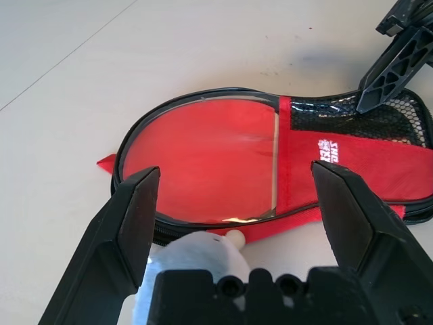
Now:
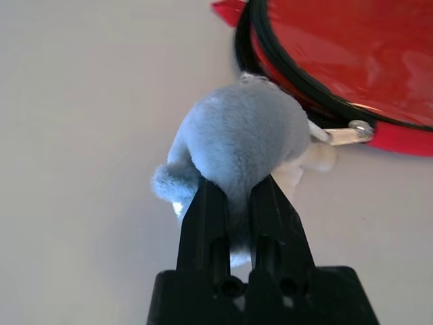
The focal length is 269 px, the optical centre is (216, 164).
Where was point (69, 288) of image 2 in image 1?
out of view
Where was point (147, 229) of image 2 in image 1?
out of view
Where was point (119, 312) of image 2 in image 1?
out of view
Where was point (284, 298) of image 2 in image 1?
on the gripper
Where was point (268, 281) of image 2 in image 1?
on the gripper
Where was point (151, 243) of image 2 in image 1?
out of view
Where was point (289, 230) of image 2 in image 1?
on the gripper
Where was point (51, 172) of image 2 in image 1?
out of view
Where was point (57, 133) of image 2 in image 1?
out of view
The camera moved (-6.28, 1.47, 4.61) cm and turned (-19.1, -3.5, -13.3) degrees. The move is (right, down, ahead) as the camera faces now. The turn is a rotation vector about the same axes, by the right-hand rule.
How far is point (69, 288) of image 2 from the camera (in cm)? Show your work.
Match in image 1: out of view, so can't triangulate
Depth ≈ 15.4 cm
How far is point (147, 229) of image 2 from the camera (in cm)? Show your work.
Match in image 1: out of view, so can't triangulate
Depth ≈ 16.6 cm
